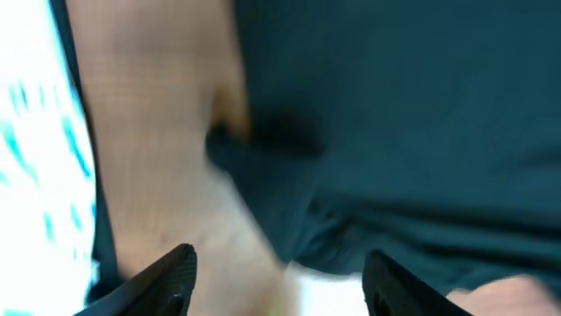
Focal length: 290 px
Q: Side offset from my fingertips to the shirt at (395, 114)?
A: right 0.088 m
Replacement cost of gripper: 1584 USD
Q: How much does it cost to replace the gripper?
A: 1584 USD
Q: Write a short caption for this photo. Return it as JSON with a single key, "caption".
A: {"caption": "Blurry close-up of dark blue fabric on a brownish surface, with black gripper tips at the bottom"}
Q: how far ahead of the gripper tips is the shirt at (395, 114) along its axis
A: 0.140 m
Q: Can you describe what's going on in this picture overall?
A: A blurry view from a gripper shows dark blue, rumpled fabric covering much of the right side, over a brownish surface. A bright white area with a dark edge and some pale blue-green marks is on the left. Two black gripper tips show at the bottom.
